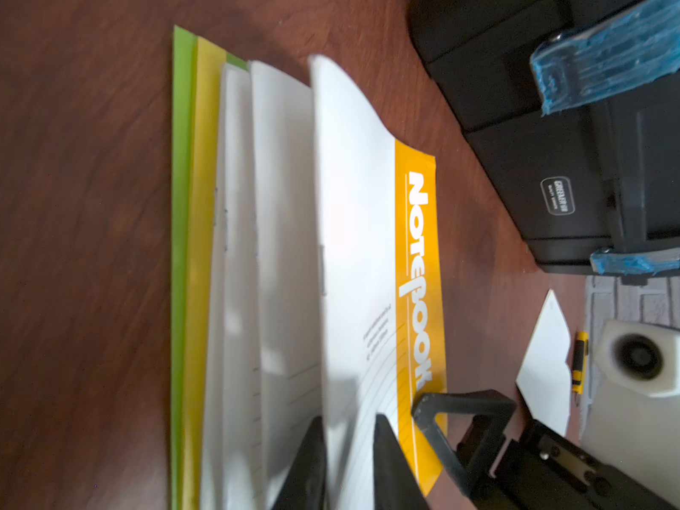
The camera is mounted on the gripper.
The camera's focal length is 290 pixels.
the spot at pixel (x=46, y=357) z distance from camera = 9cm.
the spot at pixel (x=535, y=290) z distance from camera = 40cm.
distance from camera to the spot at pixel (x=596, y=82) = 17cm.
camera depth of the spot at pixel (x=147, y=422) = 10cm.
